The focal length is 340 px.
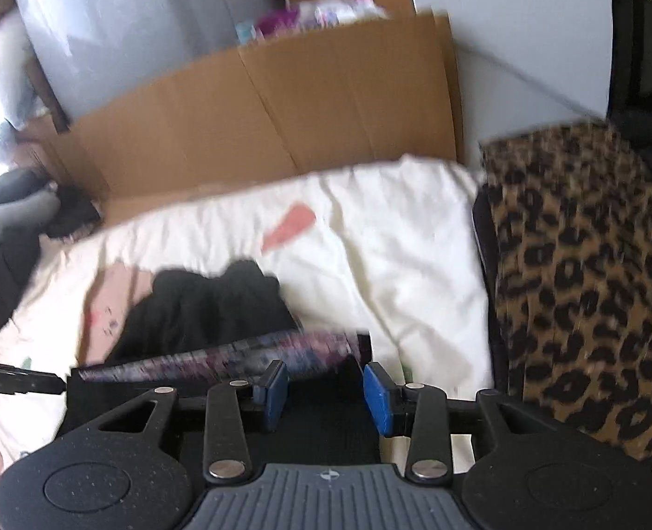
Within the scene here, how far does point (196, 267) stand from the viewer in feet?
1.318

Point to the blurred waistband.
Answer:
[224, 356]

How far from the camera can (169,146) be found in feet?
1.744

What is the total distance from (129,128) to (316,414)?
595 mm

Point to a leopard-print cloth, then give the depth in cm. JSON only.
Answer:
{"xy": [590, 274], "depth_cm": 17.5}

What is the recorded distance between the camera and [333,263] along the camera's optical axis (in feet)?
1.116

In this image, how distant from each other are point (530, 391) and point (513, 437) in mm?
148

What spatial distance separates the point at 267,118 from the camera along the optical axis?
16.89 inches

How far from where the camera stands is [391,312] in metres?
0.284

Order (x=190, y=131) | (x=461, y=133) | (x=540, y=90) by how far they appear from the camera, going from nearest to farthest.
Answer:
1. (x=540, y=90)
2. (x=461, y=133)
3. (x=190, y=131)

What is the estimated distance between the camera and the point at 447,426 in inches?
2.71

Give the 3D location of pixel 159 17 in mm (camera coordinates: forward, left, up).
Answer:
(400, 265, 402)

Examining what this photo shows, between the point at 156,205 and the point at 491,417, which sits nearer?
the point at 491,417

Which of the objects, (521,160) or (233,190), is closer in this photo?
(521,160)

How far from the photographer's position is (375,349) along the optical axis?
0.265 meters

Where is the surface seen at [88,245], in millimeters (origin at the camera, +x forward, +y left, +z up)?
(528, 437, 43)

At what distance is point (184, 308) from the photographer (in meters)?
0.289

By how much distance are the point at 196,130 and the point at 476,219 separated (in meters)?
0.426

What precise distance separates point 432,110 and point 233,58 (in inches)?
10.02
